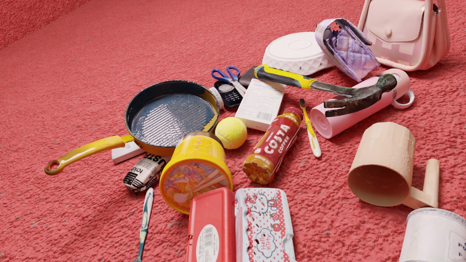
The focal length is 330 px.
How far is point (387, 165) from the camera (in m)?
0.455
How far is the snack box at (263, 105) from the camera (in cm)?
74.9
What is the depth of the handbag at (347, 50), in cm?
71.7
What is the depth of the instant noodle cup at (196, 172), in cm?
58.4
